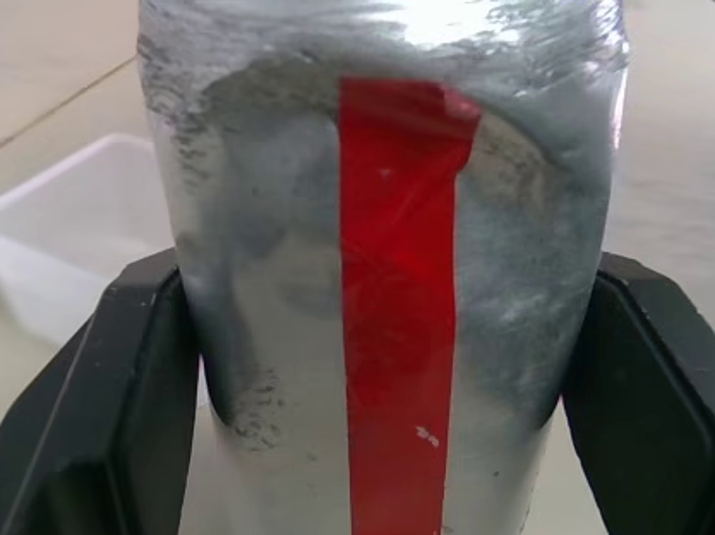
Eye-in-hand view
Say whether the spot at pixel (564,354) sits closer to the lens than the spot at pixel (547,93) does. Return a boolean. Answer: false
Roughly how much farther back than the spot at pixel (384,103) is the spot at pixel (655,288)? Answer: about 2.2cm
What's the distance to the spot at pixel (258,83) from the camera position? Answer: about 5.9cm
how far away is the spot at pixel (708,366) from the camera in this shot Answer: about 7.0cm
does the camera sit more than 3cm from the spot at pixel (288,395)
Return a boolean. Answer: true
